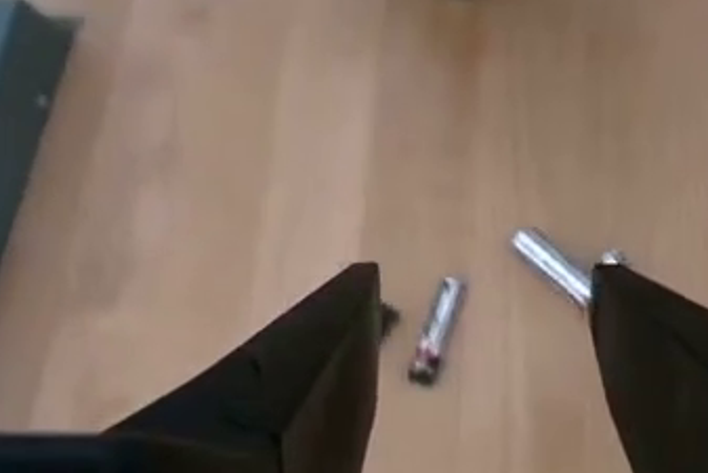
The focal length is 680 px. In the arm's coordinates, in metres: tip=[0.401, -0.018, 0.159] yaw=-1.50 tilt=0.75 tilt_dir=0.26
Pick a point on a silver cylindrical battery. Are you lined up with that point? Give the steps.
Silver cylindrical battery: at (429, 354)
Where the gripper would land if lowered vertically: (542, 384)
Error right in the picture: about -0.041 m
Error up in the picture: about 0.011 m
Picture right, in the arm's axes = (cos(yaw), sin(yaw)) = (cos(-1.50), sin(-1.50)) = (0.071, -0.997)
Picture up, in the arm's axes = (-sin(yaw), cos(yaw)) = (0.997, 0.071)
Move = error right * picture right + error up * picture up = -0.041 * (0.071, -0.997) + 0.011 * (0.997, 0.071) = (0.008, 0.042) m
Target = tip + move = (0.401, -0.018) + (0.008, 0.042) = (0.409, 0.024) m
Distance to move = sqrt(0.008^2 + 0.042^2) = 0.043 m
Lined up (within 0.02 m)? 0.043 >= 0.02, so no
